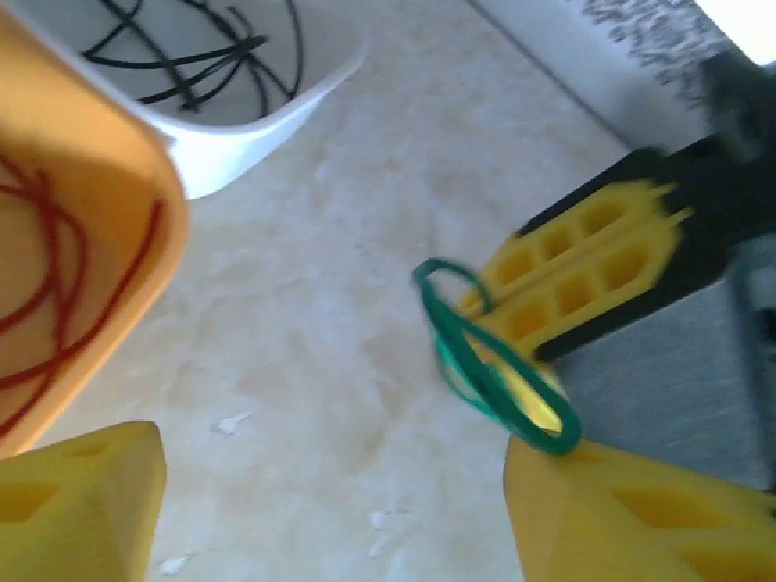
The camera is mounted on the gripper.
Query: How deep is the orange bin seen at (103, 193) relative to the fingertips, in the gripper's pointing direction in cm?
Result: 13.0 cm.
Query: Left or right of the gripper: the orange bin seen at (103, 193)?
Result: Left.
